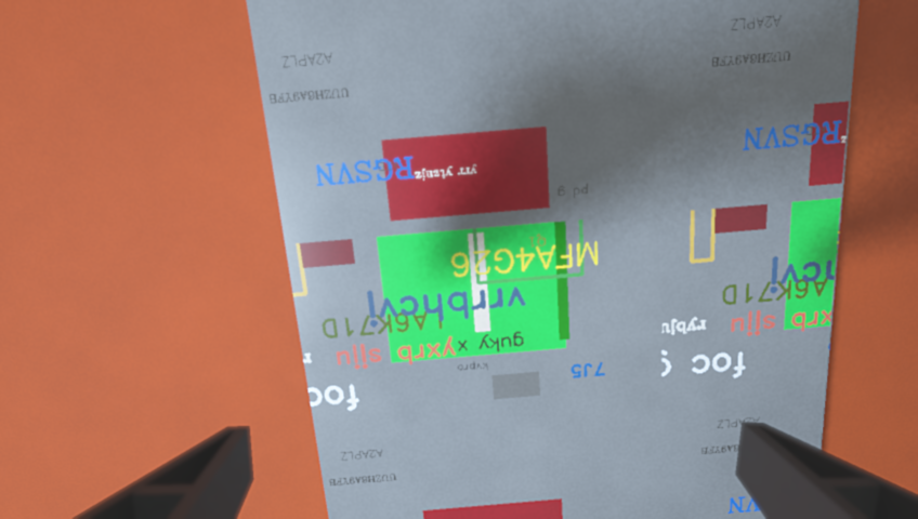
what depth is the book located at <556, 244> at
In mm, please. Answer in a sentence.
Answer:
The camera is separated from the book located at <556, 244> by 159 millimetres.
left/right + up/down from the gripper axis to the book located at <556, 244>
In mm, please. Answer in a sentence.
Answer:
The gripper is lined up with the book located at <556, 244> once it moves 20 millimetres to the right and 23 millimetres up.
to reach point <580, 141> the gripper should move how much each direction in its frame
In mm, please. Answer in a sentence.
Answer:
Seen from the gripper's frame, the fingertips reach point <580, 141> by moving 24 millimetres to the right, 49 millimetres up and 56 millimetres forward.
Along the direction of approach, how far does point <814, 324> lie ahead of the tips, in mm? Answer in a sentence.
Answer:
Counting only the direction the gripper points, point <814, 324> is ahead of the jaw tips by 57 millimetres.
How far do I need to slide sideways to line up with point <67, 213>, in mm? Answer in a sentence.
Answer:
Compared with the fingertips, point <67, 213> sits off to the side by 106 millimetres to the left.
